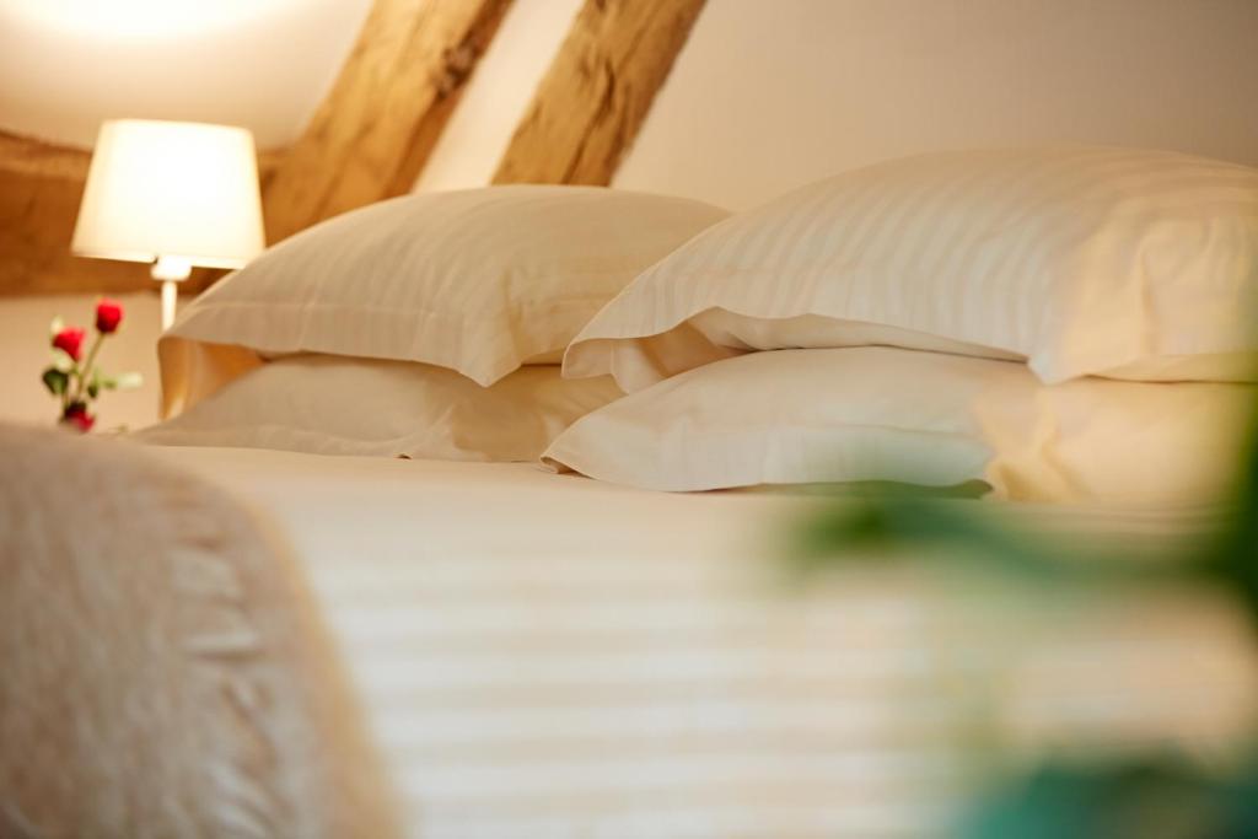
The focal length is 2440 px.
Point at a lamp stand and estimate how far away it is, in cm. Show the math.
Location: (170, 284)
Edge pixels: (164, 331), (172, 257)
Size in pixels = √((172 - 164)² + (331 - 257)²) = 74 px
Real size ≈ 10.2 cm
Distance from the camera = focal length × real size / size in pixels = 2440 × 10.2 / 74 = 336.3 cm
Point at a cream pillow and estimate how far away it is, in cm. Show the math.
Location: (435, 281)
Edge pixels: (164, 337), (722, 216)
Size in pixels = √((722 - 164)² + (337 - 216)²) = 571 px
Real size ≈ 58.9 cm
Distance from the camera = focal length × real size / size in pixels = 2440 × 58.9 / 571 = 251.7 cm
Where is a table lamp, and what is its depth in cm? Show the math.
Location: (170, 200)
Edge pixels: (80, 205), (258, 198)
Size in pixels = √((258 - 80)² + (205 - 198)²) = 178 px
Real size ≈ 23.9 cm
Distance from the camera = focal length × real size / size in pixels = 2440 × 23.9 / 178 = 327.6 cm
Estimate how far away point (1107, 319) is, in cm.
195.7
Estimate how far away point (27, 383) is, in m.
3.483
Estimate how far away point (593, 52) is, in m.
3.154
